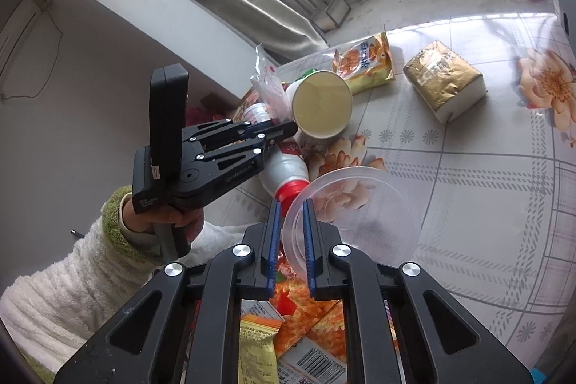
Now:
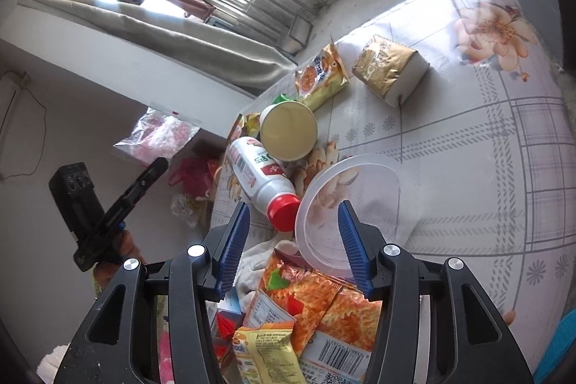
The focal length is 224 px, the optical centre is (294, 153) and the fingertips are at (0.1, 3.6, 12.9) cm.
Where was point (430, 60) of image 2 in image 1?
[488, 88]
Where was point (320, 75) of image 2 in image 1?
[364, 62]
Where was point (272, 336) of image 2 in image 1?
[255, 332]
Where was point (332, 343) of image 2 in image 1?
[317, 351]
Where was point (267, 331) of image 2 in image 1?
[249, 324]
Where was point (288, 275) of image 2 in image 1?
[285, 270]
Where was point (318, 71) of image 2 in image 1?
[362, 58]
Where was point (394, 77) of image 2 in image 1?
[453, 93]
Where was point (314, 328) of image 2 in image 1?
[302, 333]
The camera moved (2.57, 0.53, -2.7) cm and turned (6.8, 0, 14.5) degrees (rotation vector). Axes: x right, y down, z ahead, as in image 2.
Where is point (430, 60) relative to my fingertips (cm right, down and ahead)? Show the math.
Same point in image 1: (488, 88)
Lens distortion: too large to triangulate
Depth ≈ 17.8 cm
Right of the camera ≈ 13.5 cm
Down from the camera ≈ -9.2 cm
Offset = (right, down, depth) − fingertips = (13.5, -9.2, 17.8) − (0.1, 3.6, 12.9) = (13.4, -12.8, 4.9) cm
Between the fingers? no
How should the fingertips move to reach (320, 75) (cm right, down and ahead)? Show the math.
Same point in image 1: (364, 62)
Lens distortion: too large to triangulate
Depth ≈ 30.5 cm
Right of the camera ≈ 3.8 cm
Down from the camera ≈ -11.3 cm
Offset = (right, down, depth) − fingertips = (3.8, -11.3, 30.5) − (0.1, 3.6, 12.9) = (3.7, -14.9, 17.6) cm
Between the fingers? no
